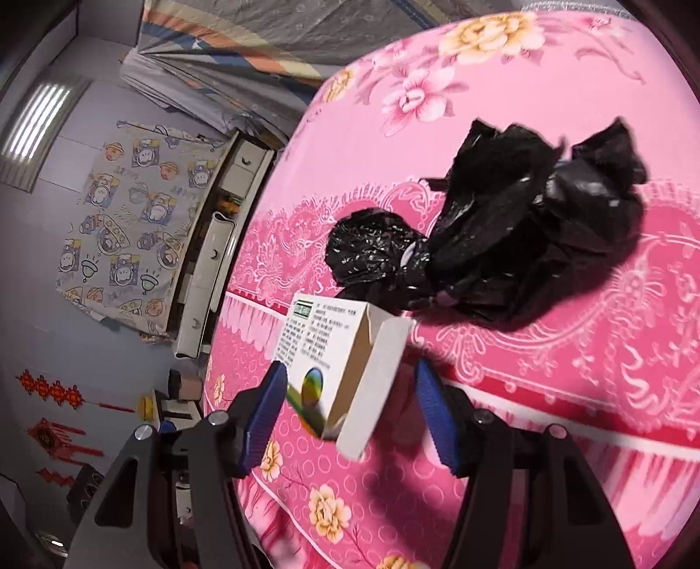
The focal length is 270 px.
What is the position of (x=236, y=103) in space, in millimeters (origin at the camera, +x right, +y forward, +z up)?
(-821, 1444, 1412)

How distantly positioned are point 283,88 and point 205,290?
1.60 meters

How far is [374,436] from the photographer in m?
0.16

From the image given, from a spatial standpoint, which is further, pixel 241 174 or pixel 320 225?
pixel 241 174

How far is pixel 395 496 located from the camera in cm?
13.6

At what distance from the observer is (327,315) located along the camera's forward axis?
5.56 inches

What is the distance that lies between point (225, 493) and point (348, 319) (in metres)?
0.09

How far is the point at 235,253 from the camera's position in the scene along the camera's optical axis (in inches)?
81.19

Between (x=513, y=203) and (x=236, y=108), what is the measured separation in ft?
7.13

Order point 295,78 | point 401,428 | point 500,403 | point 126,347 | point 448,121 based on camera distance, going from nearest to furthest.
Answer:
point 500,403 → point 401,428 → point 448,121 → point 295,78 → point 126,347

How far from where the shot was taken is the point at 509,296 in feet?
0.36

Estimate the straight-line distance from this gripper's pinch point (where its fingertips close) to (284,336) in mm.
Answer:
63

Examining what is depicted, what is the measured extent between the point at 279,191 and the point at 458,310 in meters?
0.32

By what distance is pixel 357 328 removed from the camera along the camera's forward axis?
11.7cm

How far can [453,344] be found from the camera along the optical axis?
144 millimetres

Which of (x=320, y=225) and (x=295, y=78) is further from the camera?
(x=295, y=78)

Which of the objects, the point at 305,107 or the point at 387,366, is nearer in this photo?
the point at 387,366

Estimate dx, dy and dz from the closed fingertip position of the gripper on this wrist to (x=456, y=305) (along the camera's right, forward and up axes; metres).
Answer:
(0.053, 0.002, 0.033)

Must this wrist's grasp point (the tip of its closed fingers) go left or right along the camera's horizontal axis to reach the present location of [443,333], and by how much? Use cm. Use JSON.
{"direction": "right", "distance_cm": 5.3}

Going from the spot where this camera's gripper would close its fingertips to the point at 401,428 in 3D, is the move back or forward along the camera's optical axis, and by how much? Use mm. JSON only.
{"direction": "forward", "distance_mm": 21}

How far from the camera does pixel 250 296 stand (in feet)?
1.12

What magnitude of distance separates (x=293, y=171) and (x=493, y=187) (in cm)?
32.0

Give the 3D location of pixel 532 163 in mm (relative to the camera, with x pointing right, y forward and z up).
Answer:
(69, 76, 51)

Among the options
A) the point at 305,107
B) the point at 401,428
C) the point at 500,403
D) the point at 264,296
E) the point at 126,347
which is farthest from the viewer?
the point at 126,347

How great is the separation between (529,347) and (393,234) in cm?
9.9

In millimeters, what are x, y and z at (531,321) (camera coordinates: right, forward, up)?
(93, 115, -12)

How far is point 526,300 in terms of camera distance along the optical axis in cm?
10.5
